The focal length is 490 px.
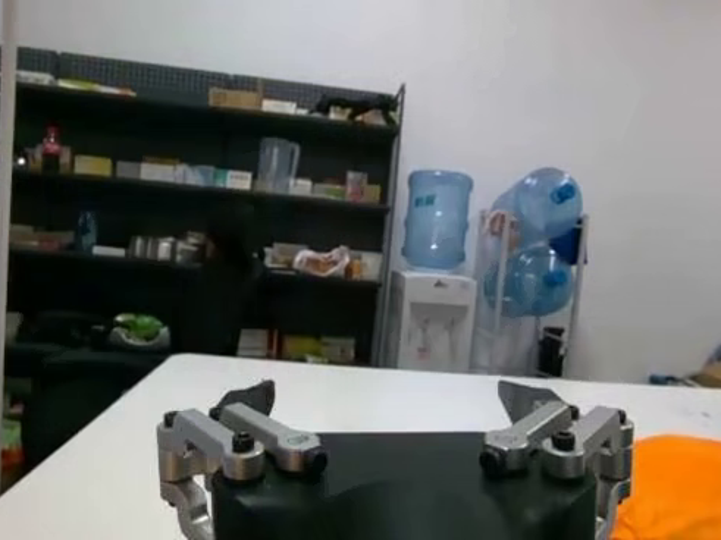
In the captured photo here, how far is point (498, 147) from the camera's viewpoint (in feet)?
7.320

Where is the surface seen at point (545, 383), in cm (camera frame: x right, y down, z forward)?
(32.2, 19.8, 84.0)

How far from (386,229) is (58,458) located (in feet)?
5.793

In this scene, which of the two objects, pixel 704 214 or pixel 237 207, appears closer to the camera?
pixel 237 207

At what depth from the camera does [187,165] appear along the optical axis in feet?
6.353

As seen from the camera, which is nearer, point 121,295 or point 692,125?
point 121,295

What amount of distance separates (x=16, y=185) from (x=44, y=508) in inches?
82.76

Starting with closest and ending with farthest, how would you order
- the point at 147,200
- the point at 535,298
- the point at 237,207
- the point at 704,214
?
the point at 237,207 → the point at 535,298 → the point at 147,200 → the point at 704,214

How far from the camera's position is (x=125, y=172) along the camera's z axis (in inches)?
77.73

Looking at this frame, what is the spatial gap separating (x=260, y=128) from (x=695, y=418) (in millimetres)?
1792

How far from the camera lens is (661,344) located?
2.371 m

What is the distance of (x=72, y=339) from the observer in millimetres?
1810

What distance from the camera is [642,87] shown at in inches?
89.33

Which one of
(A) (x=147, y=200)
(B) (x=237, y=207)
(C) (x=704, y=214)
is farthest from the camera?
(C) (x=704, y=214)

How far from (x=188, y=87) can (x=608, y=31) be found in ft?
6.283

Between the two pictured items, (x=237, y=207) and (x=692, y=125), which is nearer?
(x=237, y=207)

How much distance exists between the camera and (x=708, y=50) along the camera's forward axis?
2284mm

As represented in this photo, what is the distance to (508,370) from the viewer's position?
228.9cm

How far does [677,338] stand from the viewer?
2378mm

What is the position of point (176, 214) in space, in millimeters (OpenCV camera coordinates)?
(-789, -236, 2081)

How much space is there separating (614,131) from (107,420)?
242.2 cm

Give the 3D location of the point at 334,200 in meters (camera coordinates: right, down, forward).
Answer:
(-0.106, -0.276, 1.933)

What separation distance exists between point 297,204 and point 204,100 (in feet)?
2.000
